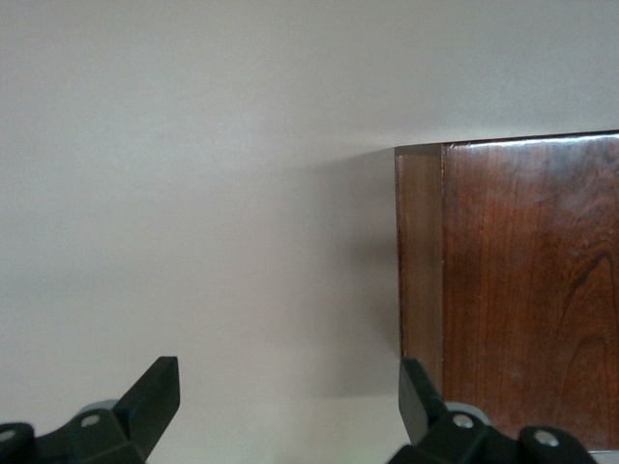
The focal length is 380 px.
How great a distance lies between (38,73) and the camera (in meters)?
0.533

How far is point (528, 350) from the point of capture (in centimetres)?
38.3

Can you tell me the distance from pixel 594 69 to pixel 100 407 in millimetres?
682

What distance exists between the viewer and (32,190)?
56.8cm

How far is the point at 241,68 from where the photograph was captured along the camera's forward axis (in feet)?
1.735

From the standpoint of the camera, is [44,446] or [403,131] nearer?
[44,446]

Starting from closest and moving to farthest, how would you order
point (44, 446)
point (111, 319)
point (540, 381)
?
point (44, 446), point (540, 381), point (111, 319)

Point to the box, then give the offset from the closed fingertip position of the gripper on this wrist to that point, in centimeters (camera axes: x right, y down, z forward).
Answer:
(522, 280), offset (21.8, -1.8, 20.4)

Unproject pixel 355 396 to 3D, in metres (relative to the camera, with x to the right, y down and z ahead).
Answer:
(0.073, 0.273, 0.633)

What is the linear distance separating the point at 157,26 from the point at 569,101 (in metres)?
0.594

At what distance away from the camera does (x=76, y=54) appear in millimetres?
527

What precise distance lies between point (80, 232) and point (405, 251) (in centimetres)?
49.7

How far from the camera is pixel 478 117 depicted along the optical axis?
539 mm

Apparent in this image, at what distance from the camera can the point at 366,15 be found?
0.513 metres

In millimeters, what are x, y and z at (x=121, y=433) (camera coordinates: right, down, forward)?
(-57, 59, 111)

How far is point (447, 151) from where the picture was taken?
0.343m

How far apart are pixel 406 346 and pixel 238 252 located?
0.295 meters

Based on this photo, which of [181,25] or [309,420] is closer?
[181,25]
